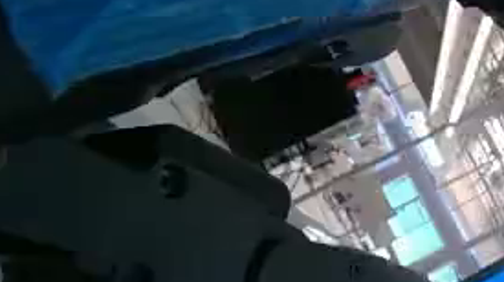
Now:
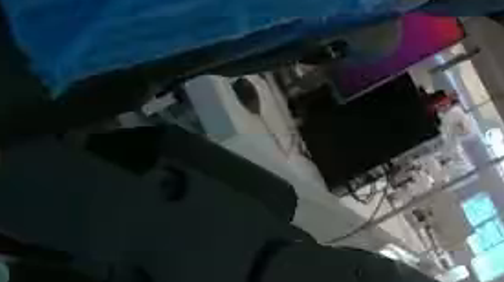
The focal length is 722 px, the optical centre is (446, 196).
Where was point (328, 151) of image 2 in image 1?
[240, 129]
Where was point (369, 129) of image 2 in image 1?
[283, 106]
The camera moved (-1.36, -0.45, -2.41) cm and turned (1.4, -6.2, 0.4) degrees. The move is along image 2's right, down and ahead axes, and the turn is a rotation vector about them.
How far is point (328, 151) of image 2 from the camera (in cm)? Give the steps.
Match in image 1: (240, 129)
Lens distortion: small
Without the rotation = (240, 129) rotated by (-1.4, 6.2, -0.4) degrees = (322, 149)
Parallax in x = 322 - 328 = -6 px, too small to triangulate
Depth by eye: about 173.3 cm
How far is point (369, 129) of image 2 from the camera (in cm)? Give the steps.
Match in image 1: (283, 106)
Lens distortion: small
Without the rotation = (283, 106) rotated by (-1.4, 6.2, -0.4) degrees = (363, 126)
Parallax in x = 363 - 369 = -6 px, too small to triangulate
Depth by eye: about 174.5 cm
